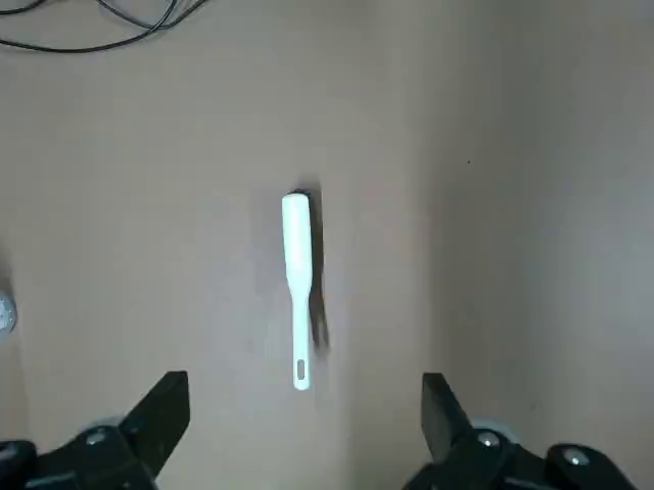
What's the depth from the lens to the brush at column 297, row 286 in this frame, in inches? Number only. 22.3
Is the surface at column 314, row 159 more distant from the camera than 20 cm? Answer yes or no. Yes
